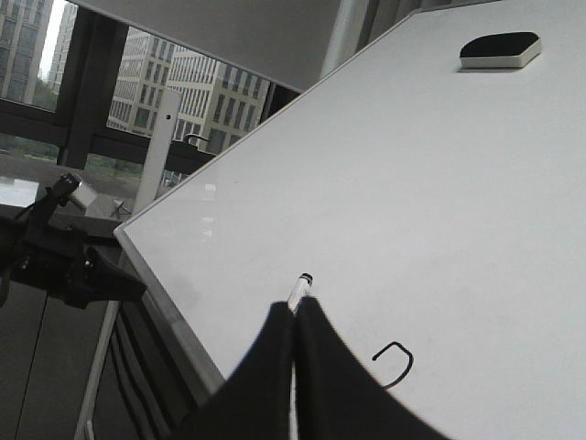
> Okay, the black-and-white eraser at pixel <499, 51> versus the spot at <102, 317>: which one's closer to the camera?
the black-and-white eraser at pixel <499, 51>
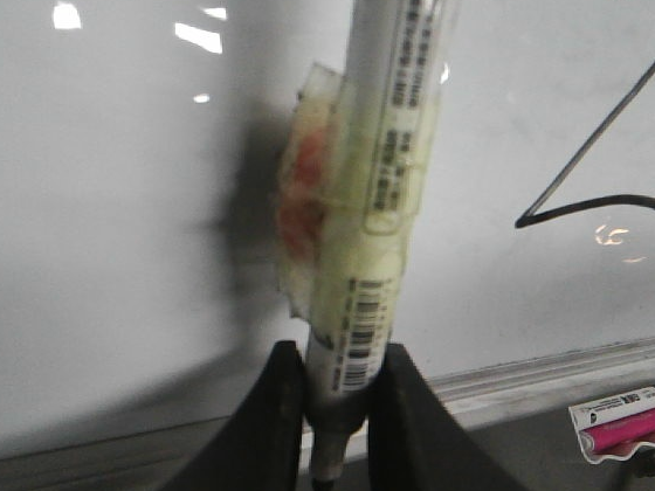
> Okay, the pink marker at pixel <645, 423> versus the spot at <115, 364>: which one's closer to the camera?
the spot at <115, 364>
